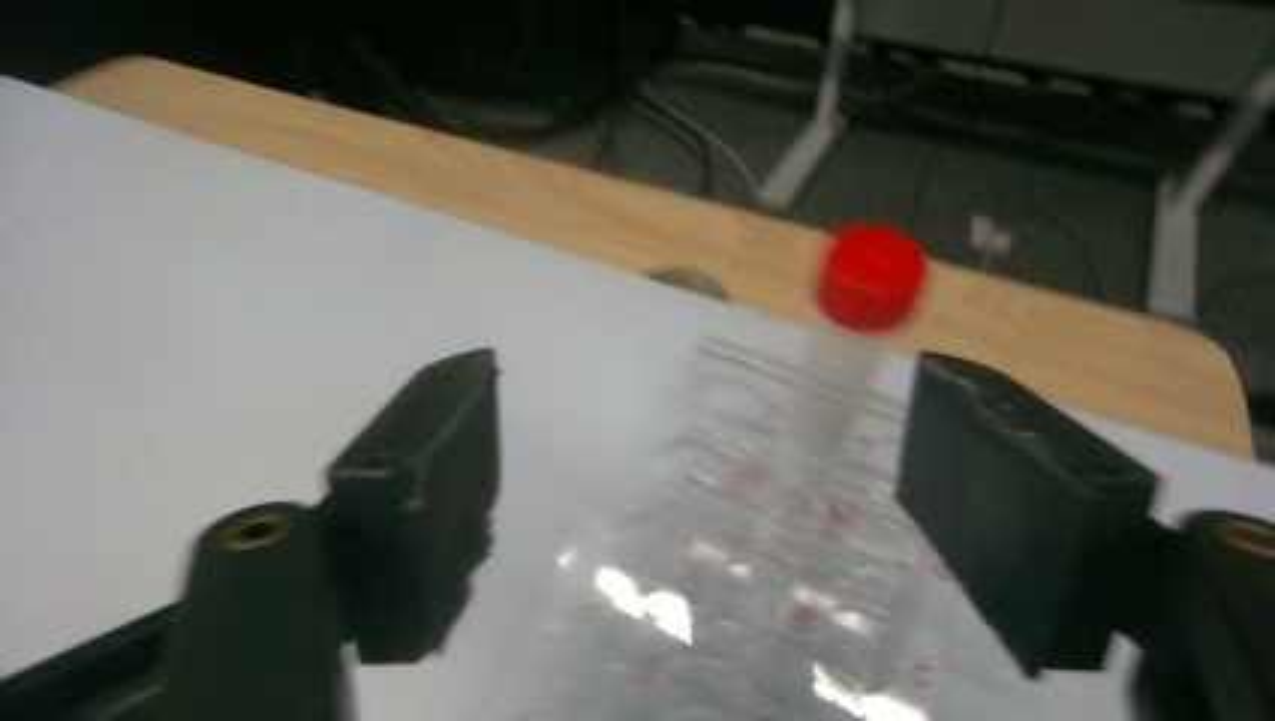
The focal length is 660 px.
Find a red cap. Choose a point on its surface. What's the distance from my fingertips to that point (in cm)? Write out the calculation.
Where the fingertips would meet: at (688, 398), depth ≈ 11.2 cm
Red cap: at (873, 262), depth ≈ 12.4 cm
Ahead = object depth - fingertip depth = 12.4 - 11.2 = 1.2 cm
Right of the fingertips ≈ 3.6 cm
Down from the fingertips ≈ -2.5 cm
Distance = √(ahead² + right² + down²) = √(1.2² + 3.6² + (-2.5)²) = 4.5 cm
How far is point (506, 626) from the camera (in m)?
0.20
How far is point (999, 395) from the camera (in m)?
0.08
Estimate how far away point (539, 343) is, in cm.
28.7
